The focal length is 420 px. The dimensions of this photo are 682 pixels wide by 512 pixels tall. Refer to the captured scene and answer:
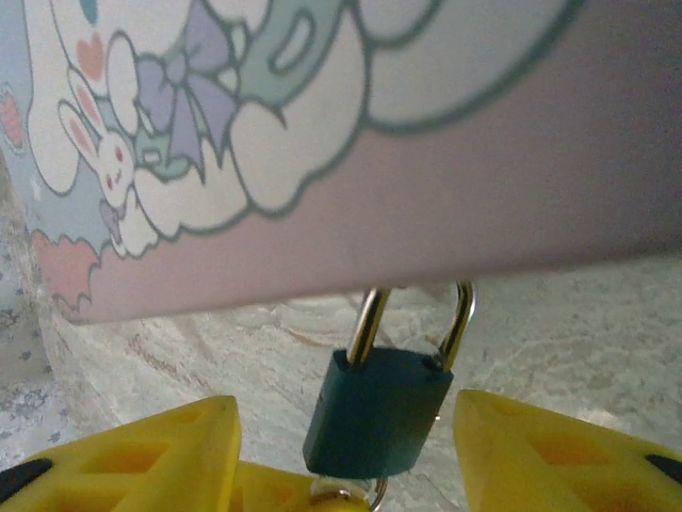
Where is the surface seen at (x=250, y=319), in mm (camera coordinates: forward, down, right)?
(185, 28, -41)

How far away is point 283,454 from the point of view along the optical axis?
19.3 cm

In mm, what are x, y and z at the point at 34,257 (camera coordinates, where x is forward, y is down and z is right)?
(439, 1, -328)

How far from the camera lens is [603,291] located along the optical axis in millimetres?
89

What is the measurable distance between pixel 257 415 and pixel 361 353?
0.461 feet

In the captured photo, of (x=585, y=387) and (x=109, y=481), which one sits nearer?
(x=109, y=481)

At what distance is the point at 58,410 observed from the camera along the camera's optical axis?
560 mm

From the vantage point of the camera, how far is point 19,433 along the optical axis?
0.528 m

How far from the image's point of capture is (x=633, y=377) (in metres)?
0.089

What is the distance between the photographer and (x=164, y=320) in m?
0.248

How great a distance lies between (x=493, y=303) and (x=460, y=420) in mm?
33

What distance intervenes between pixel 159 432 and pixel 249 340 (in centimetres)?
11.8

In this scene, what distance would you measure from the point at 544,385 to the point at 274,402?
122mm

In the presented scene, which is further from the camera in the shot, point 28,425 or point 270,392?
point 28,425

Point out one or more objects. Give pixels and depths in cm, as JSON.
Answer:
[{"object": "padlock", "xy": [378, 416], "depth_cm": 8.0}]

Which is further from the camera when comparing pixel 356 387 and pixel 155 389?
pixel 155 389

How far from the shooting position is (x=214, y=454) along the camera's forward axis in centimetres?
7.5

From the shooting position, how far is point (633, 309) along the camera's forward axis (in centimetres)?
8.6
